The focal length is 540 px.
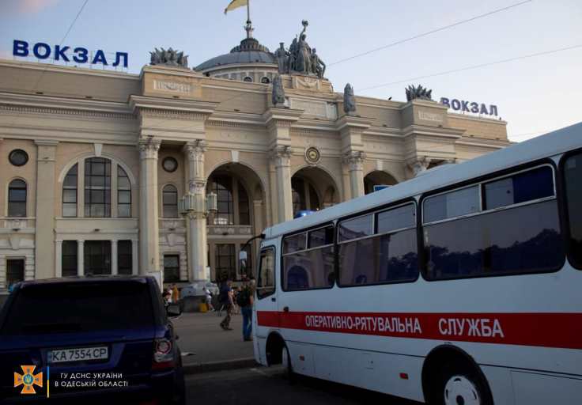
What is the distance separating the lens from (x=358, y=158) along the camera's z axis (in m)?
39.2

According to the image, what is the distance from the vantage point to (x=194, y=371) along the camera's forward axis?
35.4 feet

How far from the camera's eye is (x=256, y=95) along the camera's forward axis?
37781mm

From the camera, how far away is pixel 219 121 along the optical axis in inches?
1420

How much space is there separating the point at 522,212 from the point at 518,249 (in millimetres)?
350

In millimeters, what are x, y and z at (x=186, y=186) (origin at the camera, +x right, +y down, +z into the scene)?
(-6670, -1032, 34656)

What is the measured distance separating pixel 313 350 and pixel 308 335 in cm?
25

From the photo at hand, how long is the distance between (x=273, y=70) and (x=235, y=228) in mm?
23433

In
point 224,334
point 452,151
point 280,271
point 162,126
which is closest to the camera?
point 280,271

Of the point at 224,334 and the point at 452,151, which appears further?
the point at 452,151

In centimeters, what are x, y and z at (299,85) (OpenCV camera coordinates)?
(61, -858, 4006)

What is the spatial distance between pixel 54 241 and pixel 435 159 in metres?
27.8

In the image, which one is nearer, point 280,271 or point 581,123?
point 581,123

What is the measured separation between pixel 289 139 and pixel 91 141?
12.6 m

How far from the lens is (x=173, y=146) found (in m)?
34.9

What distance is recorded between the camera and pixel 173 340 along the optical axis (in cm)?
555

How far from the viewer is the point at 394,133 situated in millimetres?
42094

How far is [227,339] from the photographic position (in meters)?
15.3

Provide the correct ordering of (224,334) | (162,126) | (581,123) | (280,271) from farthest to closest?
(162,126), (224,334), (280,271), (581,123)

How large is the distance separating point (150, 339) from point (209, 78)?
33.0 metres

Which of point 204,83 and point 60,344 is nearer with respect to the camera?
point 60,344

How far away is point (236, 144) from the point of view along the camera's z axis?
36.8 metres

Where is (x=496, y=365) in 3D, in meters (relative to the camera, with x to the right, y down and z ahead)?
(1.96, 1.56, 5.20)
